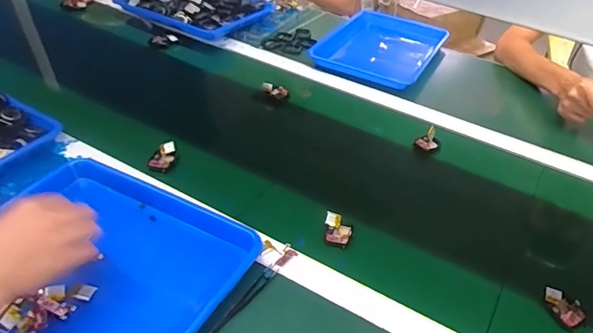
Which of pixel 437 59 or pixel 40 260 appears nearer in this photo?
pixel 40 260

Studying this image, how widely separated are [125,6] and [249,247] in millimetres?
810

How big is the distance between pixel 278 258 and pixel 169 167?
253mm

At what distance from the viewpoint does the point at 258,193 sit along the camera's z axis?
0.680 m

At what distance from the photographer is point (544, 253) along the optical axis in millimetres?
1067

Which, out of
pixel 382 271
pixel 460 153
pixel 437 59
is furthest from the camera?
pixel 437 59

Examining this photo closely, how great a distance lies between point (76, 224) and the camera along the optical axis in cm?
48.7

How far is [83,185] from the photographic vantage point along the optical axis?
688 millimetres

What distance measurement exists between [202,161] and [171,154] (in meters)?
0.048

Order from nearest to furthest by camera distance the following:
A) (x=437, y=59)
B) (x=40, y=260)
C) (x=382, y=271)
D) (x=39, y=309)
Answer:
1. (x=40, y=260)
2. (x=39, y=309)
3. (x=382, y=271)
4. (x=437, y=59)

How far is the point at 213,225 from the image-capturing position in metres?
0.588

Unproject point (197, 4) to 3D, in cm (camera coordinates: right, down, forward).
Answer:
(-22.2, -37.6, 108.6)

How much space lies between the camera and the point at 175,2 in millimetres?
1097

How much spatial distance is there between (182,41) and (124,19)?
0.193 metres

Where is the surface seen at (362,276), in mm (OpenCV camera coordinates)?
(94, 155, 602)

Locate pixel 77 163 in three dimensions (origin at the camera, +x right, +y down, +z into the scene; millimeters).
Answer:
(-309, -2, 678)

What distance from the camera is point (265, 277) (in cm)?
55.3

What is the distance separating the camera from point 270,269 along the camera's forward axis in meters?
0.561

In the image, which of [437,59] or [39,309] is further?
[437,59]

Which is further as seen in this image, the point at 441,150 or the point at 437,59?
the point at 437,59

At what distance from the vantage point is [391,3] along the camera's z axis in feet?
7.888

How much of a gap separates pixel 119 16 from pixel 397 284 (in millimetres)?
940

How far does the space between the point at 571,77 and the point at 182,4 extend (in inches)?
33.91
